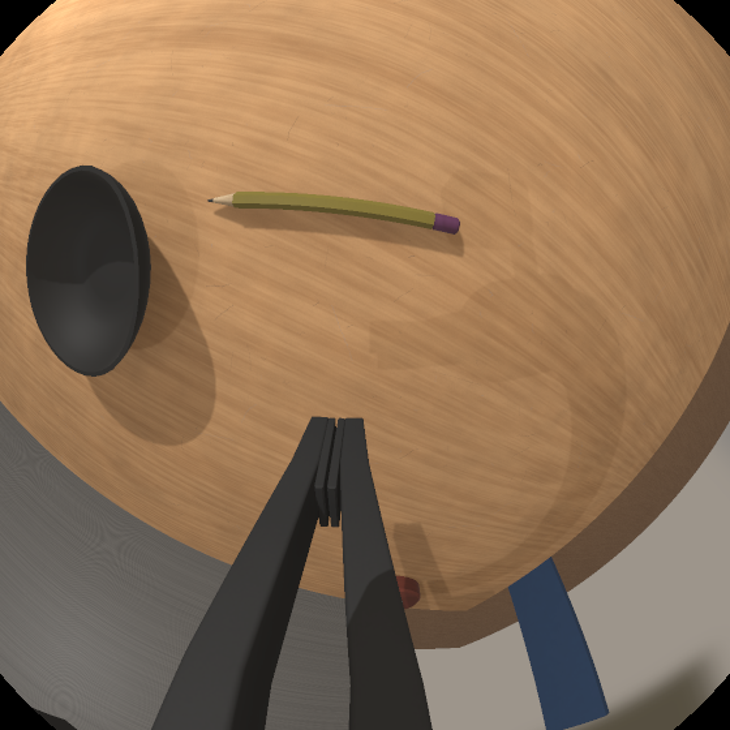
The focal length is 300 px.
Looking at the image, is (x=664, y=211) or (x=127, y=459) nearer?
(x=664, y=211)

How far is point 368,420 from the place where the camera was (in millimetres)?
189

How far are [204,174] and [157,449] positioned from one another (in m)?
0.215

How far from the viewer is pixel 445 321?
6.38 inches

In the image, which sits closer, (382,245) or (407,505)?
(382,245)

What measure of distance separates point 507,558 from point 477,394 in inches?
9.93

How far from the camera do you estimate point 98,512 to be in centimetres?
35.0

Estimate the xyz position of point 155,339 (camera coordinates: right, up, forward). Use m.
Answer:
(-0.141, 0.017, 0.166)

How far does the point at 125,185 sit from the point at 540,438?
0.345 meters

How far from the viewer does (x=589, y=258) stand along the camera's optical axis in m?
0.143

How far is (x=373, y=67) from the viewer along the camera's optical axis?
102 mm

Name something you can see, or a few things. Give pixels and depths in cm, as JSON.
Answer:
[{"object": "pencil", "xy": [340, 207], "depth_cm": 13.0}, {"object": "bowl", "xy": [87, 270], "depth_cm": 13.9}]

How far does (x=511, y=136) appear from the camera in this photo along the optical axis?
117mm

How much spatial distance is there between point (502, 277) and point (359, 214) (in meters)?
0.086

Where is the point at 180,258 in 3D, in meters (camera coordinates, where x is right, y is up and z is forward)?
(-0.109, 0.063, 0.145)

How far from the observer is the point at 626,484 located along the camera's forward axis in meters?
0.234

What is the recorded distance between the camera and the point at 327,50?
0.317 ft
